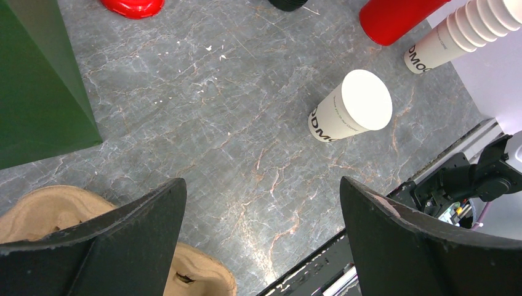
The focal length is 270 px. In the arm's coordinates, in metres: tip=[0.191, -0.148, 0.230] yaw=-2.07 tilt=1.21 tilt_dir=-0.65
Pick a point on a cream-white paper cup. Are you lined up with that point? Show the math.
Cream-white paper cup: at (352, 112)
Spot straight below the gripper: (200, 210)
Gap right in the picture ≈ 0.172 m
Gap up in the picture ≈ 0.120 m
Picture right, in the arm's axes = (cos(yaw), sin(yaw)) = (cos(-2.07), sin(-2.07)) = (-0.479, -0.878)
Picture up, in the arm's axes = (-sin(yaw), cos(yaw)) = (0.878, -0.479)
Move = gap right × picture right + gap up × picture up = 0.172 × (-0.479, -0.878) + 0.120 × (0.878, -0.479) = (0.023, -0.208) m
New position = tip + move = (0.191, -0.148) + (0.023, -0.208) = (0.214, -0.356) m
Distance to move = √(0.023² + (-0.208)²) = 0.209 m
Lined up (within 0.02 m)? 0.209 ≥ 0.02, so no
